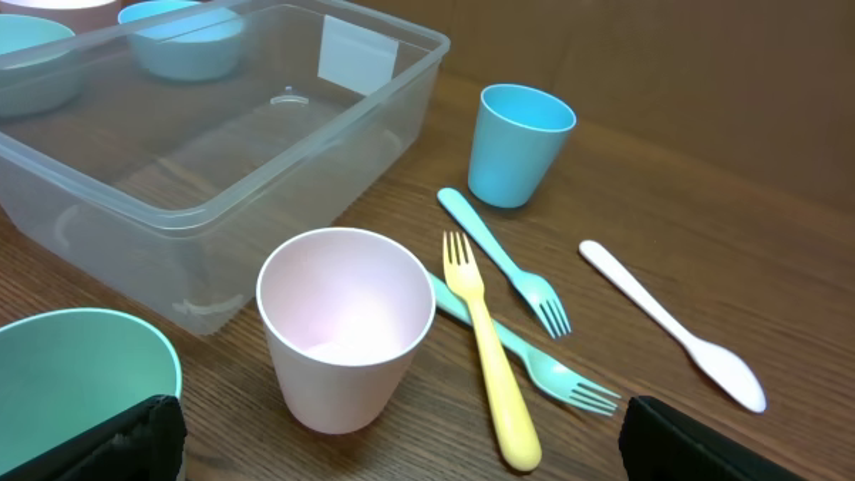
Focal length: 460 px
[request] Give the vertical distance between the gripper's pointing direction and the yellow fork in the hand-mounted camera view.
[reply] Offset is 11cm down.
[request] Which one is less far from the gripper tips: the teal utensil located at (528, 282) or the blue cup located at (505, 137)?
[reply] Go with the teal utensil.
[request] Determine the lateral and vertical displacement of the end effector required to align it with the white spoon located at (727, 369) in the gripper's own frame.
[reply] It's 21cm to the right and 12cm down.
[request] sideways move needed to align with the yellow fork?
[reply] 6cm to the right, roughly.
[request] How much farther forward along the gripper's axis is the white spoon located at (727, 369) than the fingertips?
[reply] The white spoon: 17cm.
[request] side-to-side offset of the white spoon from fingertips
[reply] Best guess: 21cm to the right.
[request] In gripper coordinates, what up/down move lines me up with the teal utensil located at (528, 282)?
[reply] Move 8cm down.
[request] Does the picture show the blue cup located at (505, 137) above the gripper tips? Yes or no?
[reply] Yes.
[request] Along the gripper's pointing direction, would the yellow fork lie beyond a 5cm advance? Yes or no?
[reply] Yes
